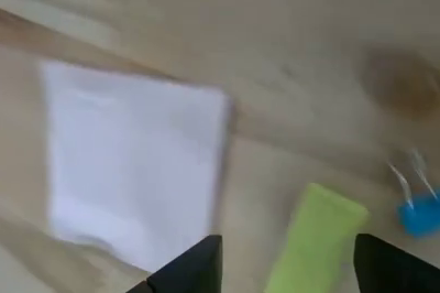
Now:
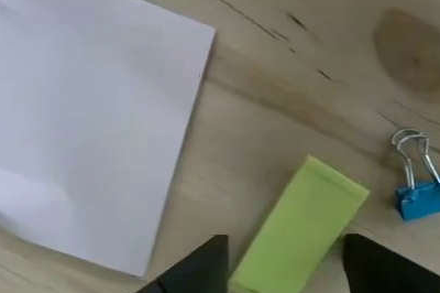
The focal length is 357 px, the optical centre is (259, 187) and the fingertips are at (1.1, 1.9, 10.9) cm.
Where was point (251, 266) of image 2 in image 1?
[277, 280]
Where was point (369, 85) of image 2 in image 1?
[360, 116]
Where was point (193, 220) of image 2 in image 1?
[234, 243]
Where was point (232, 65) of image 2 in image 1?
[251, 118]
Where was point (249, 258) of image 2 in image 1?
[275, 273]
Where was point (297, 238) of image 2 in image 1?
[312, 253]
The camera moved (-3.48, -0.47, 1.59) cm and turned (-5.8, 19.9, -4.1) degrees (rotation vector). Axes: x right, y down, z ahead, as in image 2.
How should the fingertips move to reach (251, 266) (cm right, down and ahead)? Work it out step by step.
Match in image 1: (277, 280)
Lens distortion: small
With the camera's turn undone = (277, 280) rotated by (5.8, -19.9, 4.1) degrees = (145, 242)
Disparity in x = 145 - 251 = -106 px
Pixels from centre = 145 - 259 = -114 px
Depth = (focal length * move right - pixels from centre * move ahead) / disparity = (357 * (-3.48) - (-114) * 1.59) / (-106) = (-1242.36 - (-181.26)) / (-106) = -1061.1 / (-106) = 10.0 cm
Right of the camera = (x - centre x) * depth / focal length = (251 - 259) * 10.0 / 357 = -0.2 cm
Down from the camera = (y - centre y) * depth / focal length = (266 - 187) * 10.0 / 357 = 2.2 cm
Offset = (right, down, depth) - fingertips = (-0.2, 2.2, 10.0) - (1.1, 1.9, 10.9) = (-1.3, 0.3, -0.9) cm
Would closing now pinch that exact spot? yes
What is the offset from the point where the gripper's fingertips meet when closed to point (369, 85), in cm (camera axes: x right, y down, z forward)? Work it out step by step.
Match in image 1: (360, 116)
Lens distortion: small
With the camera's turn undone = (360, 116) rotated by (5.8, -19.9, 4.1) degrees = (240, 84)
Disparity in x = 240 - 369 = -129 px
Pixels from centre = 240 - 259 = -19 px
Depth = (focal length * move right - pixels from centre * move ahead) / disparity = (357 * (-3.48) - (-19) * 1.59) / (-129) = (-1242.36 - (-30.21)) / (-129) = -1212.15 / (-129) = 9.4 cm
Right of the camera = (x - centre x) * depth / focal length = (369 - 259) * 9.4 / 357 = 2.9 cm
Down from the camera = (y - centre y) * depth / focal length = (85 - 187) * 9.4 / 357 = -2.7 cm
Offset = (right, down, depth) - fingertips = (2.9, -2.7, 9.4) - (1.1, 1.9, 10.9) = (1.8, -4.6, -1.5) cm
Would closing now pinch that exact spot? no
